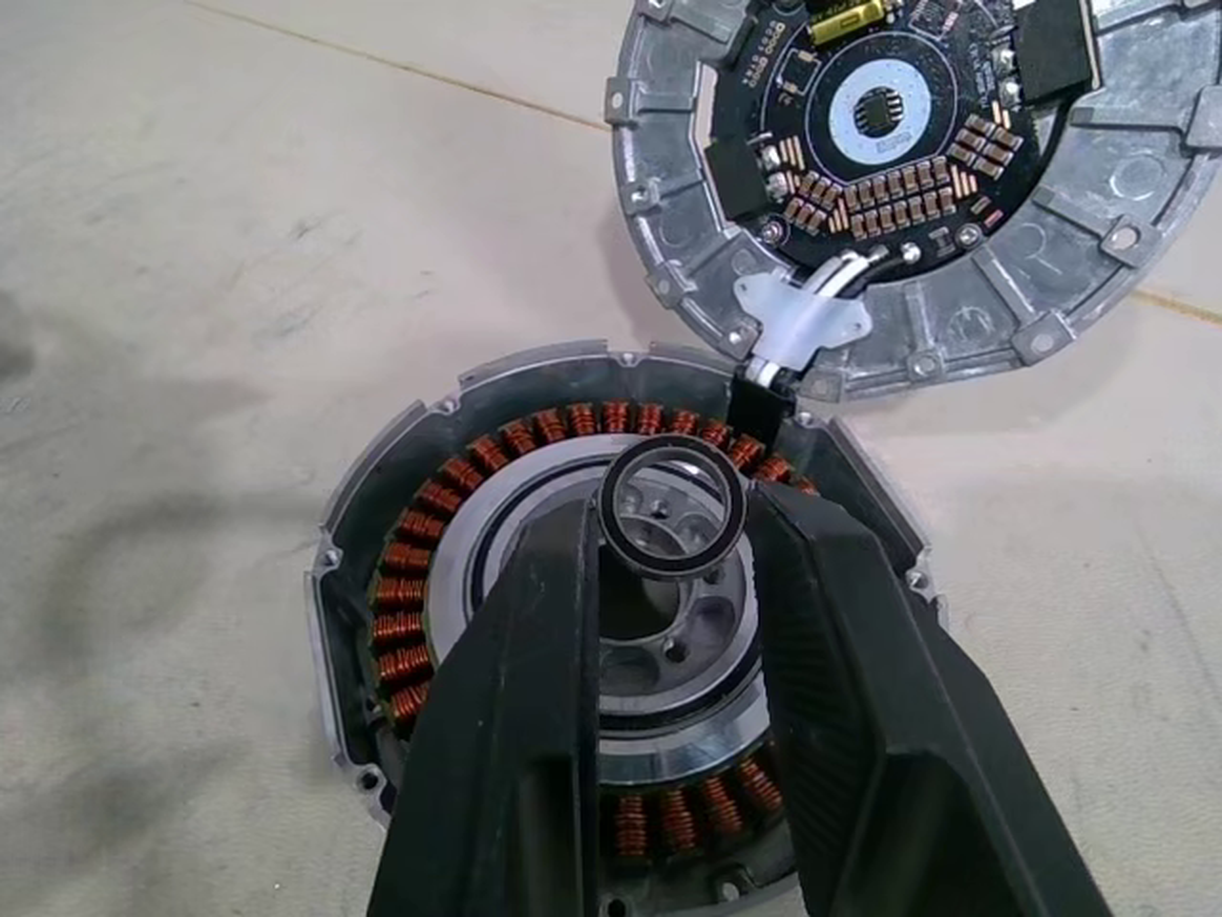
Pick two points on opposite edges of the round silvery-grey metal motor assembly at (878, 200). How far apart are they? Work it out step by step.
True span ≈ 8.4 cm
Opposite edges: (621, 200), (1200, 200)
Apparent span = 1200 − 621 = 579 px
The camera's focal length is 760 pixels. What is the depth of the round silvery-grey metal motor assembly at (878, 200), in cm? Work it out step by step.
Distance from the camera = focal length × true span / apparent span = 760 × 8.4 / 579 = 11.0 cm
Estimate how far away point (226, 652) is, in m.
0.132
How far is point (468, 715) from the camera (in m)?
0.062
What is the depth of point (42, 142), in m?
0.230
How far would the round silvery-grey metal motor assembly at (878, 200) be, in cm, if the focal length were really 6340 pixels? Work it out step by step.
Distance from the camera = focal length × true span / apparent span = 6340 × 8.4 / 579 = 92.0 cm
